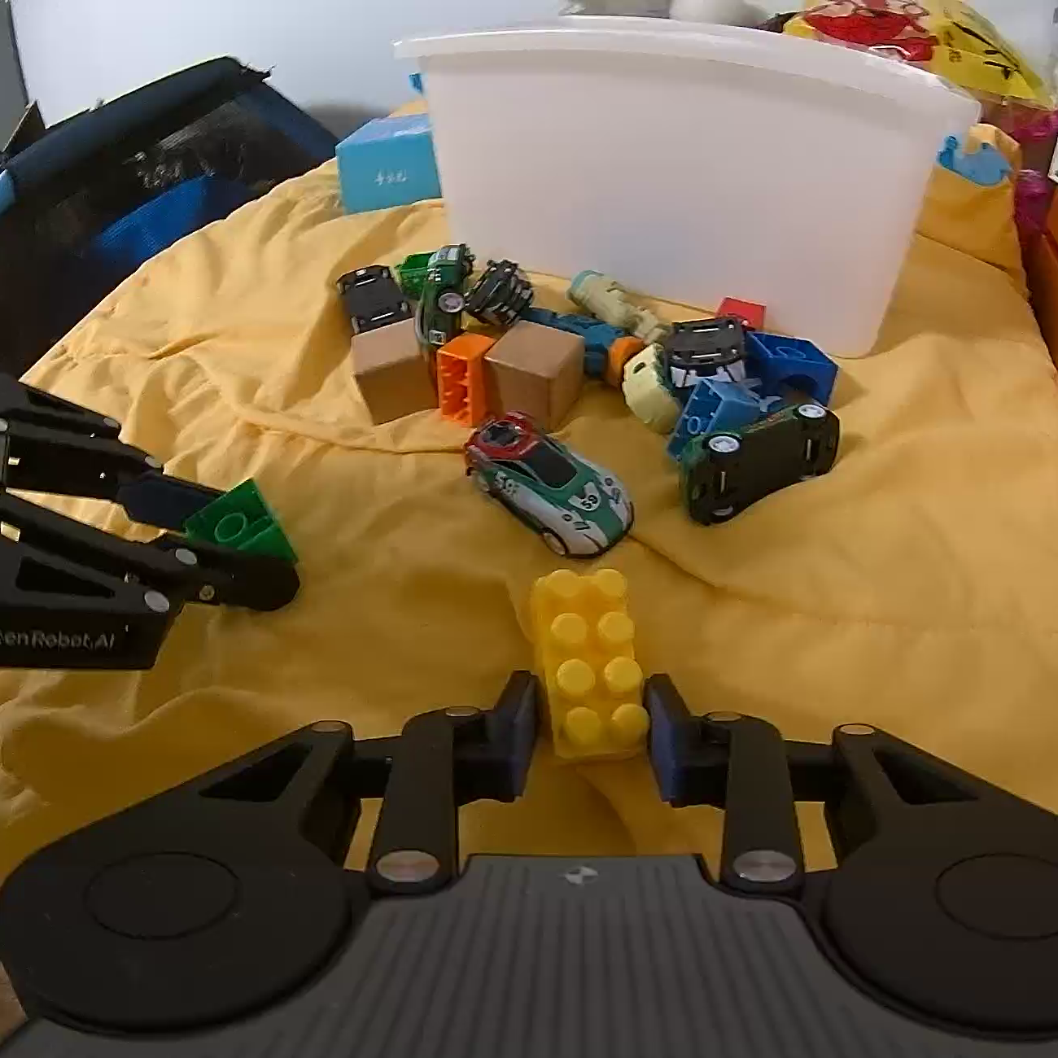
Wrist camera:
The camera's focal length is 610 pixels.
<question>In the real world, how wide is the yellow brick? [meters]</question>
<answer>~0.022 meters</answer>
<question>What is the longest measurement of the yellow brick? [meters]</question>
<answer>~0.045 meters</answer>
